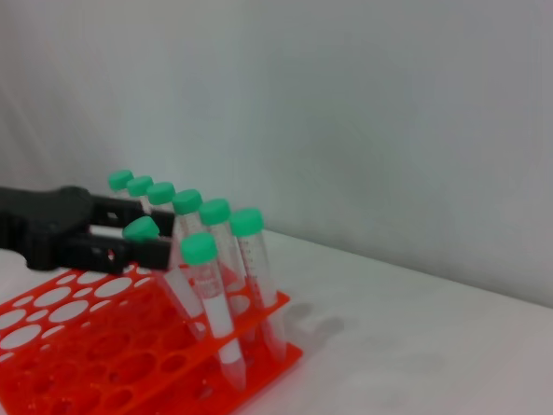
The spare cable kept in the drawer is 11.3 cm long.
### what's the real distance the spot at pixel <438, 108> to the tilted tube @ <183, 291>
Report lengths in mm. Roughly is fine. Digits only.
221

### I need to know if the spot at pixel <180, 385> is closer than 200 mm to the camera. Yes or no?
No

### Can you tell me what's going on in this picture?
A dark gripper reaches in from the left toward clear tubes with green caps standing in a red rack on a white surface, with a plain pale wall behind.

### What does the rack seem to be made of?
It looks like it's made of plastic.

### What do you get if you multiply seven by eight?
Fifty-six

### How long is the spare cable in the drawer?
11.3 cm

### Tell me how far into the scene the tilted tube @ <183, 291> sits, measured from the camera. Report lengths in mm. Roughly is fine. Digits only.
372

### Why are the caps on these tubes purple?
The caps are actually green, not purple.

